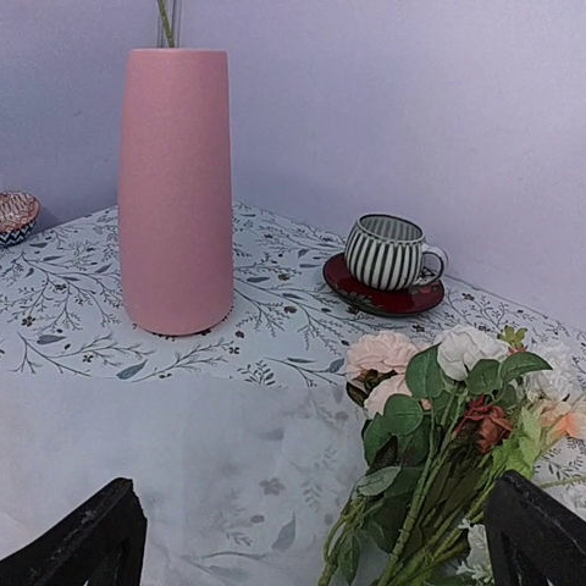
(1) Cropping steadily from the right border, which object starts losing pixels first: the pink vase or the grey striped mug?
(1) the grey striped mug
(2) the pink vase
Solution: 1
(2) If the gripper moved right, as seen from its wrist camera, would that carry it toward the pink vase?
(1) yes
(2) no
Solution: 2
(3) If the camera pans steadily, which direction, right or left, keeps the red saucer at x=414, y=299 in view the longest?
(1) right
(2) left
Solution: 1
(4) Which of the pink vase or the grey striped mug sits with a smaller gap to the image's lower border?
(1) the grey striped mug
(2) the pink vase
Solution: 1
